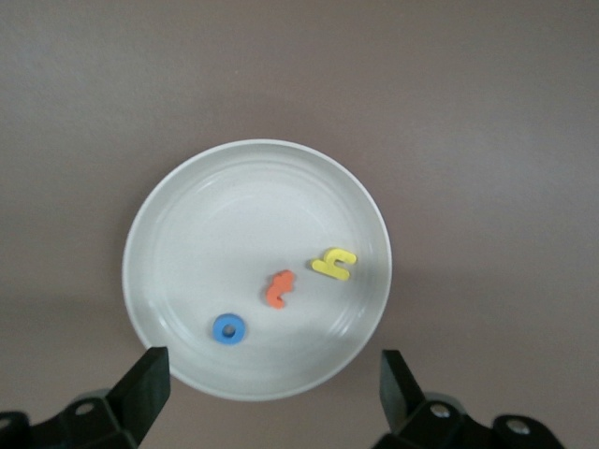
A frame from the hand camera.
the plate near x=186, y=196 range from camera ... 26.6 cm
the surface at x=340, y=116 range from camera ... 29.1 cm
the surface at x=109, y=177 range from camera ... 26.5 cm
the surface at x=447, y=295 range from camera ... 32.8 cm
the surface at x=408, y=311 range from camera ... 32.3 cm
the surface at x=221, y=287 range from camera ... 28.6 cm
